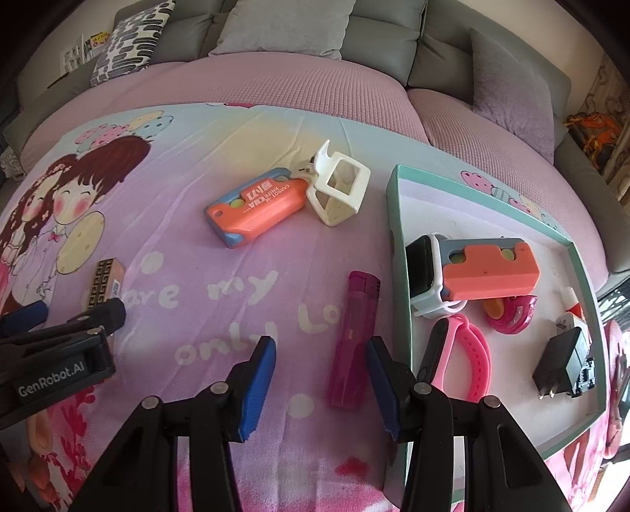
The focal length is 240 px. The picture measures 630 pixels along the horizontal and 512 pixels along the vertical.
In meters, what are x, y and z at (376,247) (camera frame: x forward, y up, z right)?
(0.172, 0.007, 0.044)

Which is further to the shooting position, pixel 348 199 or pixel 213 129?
pixel 213 129

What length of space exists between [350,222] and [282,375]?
0.12 metres

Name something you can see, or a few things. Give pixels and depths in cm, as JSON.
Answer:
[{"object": "magenta lighter", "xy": [353, 343], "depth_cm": 12.5}, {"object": "tray", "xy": [398, 252], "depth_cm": 14.1}]

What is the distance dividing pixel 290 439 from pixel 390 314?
0.10 m

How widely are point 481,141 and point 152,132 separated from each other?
55.7 cm

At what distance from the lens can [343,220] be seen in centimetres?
17.1

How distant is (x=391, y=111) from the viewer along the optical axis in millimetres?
362

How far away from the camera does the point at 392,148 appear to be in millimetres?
253

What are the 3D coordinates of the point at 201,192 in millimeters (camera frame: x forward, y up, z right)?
(179, 54, -92)

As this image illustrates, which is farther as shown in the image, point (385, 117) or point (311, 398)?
point (385, 117)

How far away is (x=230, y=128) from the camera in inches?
9.28

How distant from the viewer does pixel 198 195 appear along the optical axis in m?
0.18

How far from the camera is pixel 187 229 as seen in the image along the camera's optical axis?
159 millimetres

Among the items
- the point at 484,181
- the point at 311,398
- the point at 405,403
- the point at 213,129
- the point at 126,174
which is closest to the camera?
the point at 405,403

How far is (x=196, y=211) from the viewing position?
0.17 metres

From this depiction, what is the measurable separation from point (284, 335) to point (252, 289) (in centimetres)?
3.5

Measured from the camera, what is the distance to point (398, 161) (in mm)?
237
